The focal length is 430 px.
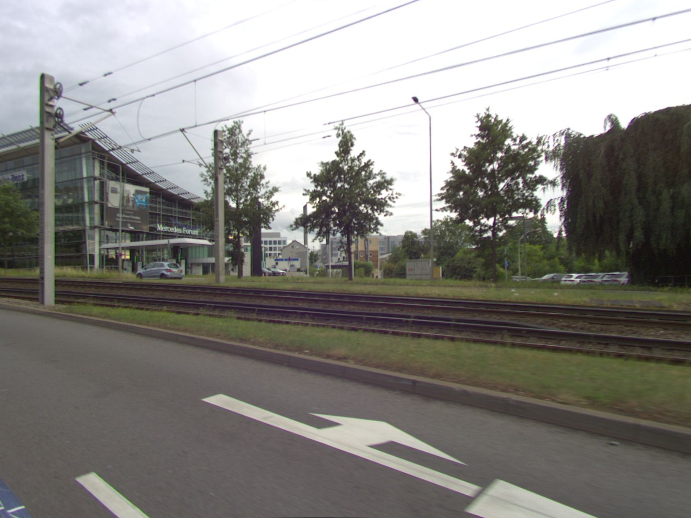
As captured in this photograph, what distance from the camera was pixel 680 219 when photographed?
860 inches

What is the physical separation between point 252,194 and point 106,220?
4187 cm

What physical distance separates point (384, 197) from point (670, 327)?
22871mm

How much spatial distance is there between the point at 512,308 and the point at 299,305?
20.2ft

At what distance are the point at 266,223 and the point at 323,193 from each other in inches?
318

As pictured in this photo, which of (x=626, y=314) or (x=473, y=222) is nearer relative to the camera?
(x=626, y=314)

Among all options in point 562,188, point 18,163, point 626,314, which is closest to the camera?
point 626,314

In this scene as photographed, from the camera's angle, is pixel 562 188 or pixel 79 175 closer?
pixel 562 188

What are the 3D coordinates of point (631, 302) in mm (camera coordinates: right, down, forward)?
(7594, 1130, 11926)

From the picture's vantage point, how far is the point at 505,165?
85.1 feet

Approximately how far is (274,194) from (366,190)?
9.68 meters

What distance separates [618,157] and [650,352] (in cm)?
2071

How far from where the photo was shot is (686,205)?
2220 cm

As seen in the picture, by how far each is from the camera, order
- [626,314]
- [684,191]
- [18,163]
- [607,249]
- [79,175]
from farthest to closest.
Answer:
[18,163] > [79,175] > [607,249] > [684,191] > [626,314]

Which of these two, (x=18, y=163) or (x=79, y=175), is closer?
(x=79, y=175)

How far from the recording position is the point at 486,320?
32.9 ft

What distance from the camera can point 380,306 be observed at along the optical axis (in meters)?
12.7

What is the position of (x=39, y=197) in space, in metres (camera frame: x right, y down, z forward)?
(-10.26, -1.99, 13.93)

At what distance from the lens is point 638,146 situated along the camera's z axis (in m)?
24.3

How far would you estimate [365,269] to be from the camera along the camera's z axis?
6320 centimetres

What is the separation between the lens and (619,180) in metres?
24.4

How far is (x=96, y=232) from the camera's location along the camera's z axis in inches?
2577

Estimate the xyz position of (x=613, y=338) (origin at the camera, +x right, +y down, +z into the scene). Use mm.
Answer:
(4867, 1412, 8149)
